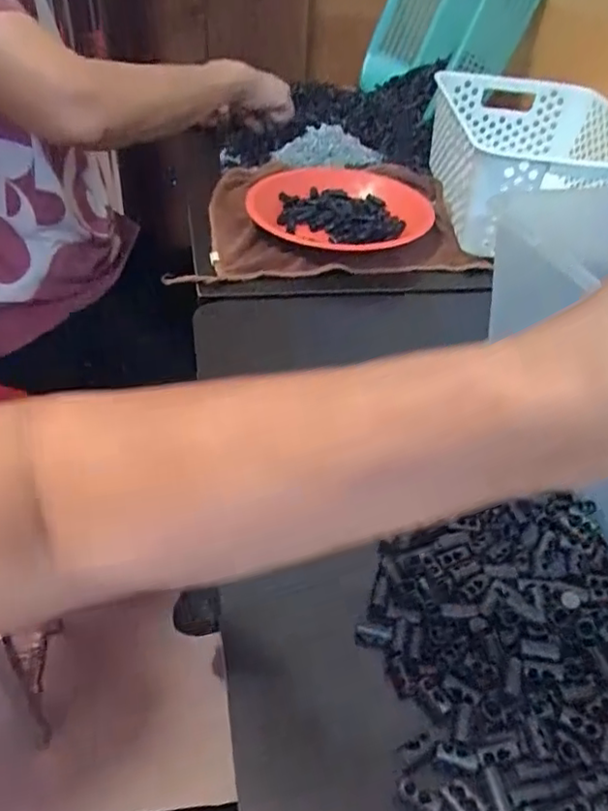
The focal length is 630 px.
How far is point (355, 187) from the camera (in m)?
0.68
